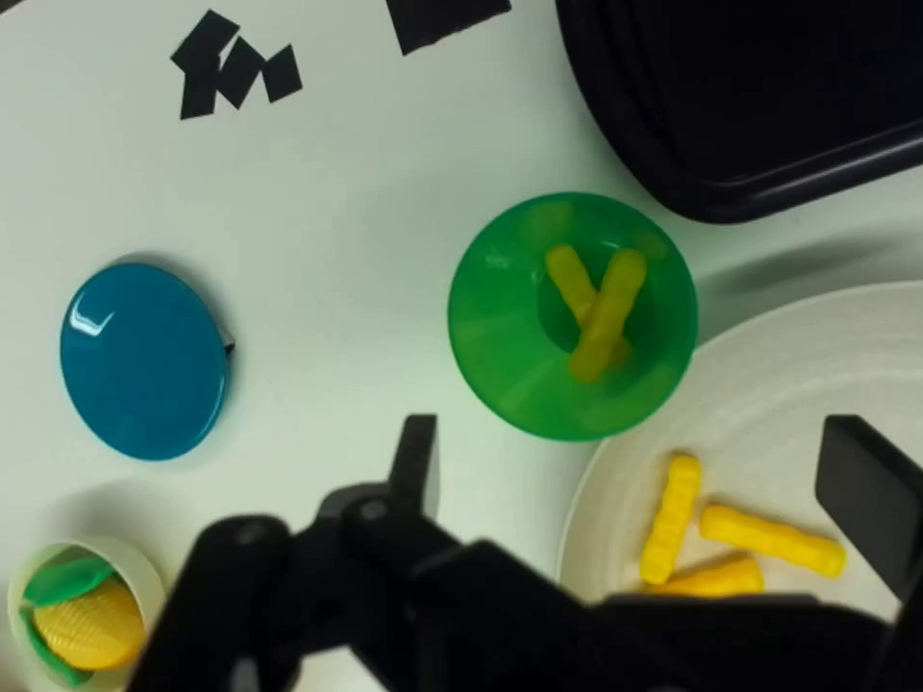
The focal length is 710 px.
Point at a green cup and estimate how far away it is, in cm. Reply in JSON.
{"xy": [486, 357], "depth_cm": 24.7}
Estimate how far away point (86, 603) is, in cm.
32.5
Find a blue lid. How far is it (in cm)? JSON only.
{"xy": [145, 360], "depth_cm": 34.8}
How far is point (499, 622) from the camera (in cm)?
8.4
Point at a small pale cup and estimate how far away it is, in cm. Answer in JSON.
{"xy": [145, 566], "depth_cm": 35.2}
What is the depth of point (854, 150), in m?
0.236
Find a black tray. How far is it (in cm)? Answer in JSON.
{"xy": [715, 183], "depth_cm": 24.8}
